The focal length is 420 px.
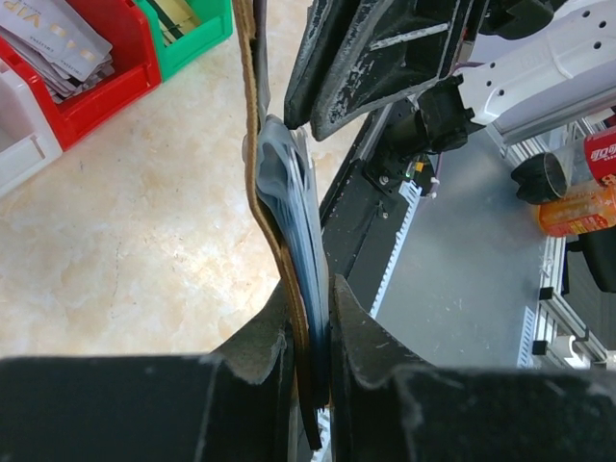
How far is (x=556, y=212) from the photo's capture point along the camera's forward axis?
0.875 m

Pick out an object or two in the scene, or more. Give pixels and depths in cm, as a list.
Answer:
- red bin (107, 91): 35.9 cm

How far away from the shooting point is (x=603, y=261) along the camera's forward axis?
7.086 feet

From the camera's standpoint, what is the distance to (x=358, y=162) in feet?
1.968

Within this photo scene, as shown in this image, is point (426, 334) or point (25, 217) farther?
point (426, 334)

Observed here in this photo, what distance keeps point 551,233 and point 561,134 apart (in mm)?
320

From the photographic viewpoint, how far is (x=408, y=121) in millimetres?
608

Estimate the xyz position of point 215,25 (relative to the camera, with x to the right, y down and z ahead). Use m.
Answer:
(-0.100, -0.222, 0.448)

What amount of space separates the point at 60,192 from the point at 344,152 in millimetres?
360

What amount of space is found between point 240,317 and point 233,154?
183mm

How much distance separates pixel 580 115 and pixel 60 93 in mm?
871

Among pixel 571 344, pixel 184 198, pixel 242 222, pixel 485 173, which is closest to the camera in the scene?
pixel 184 198

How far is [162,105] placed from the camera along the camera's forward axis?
438 mm

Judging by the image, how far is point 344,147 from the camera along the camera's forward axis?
593 mm

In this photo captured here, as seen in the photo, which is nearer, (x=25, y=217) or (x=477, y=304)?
(x=25, y=217)

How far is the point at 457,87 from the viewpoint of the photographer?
0.528m

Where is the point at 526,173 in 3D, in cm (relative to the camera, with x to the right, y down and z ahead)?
(45.3, -11.9, 85.2)

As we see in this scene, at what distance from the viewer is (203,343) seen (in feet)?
1.340
